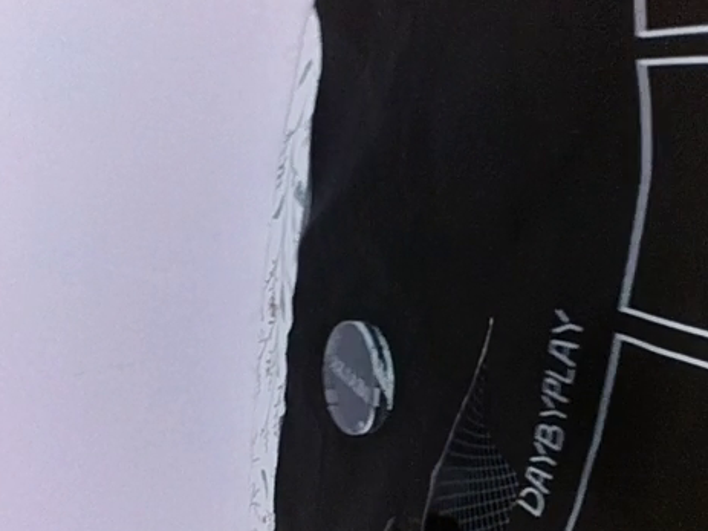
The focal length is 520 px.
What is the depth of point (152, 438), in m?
0.388
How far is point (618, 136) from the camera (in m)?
0.140
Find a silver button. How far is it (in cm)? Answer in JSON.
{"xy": [355, 374], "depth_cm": 26.1}
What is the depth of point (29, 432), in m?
0.327
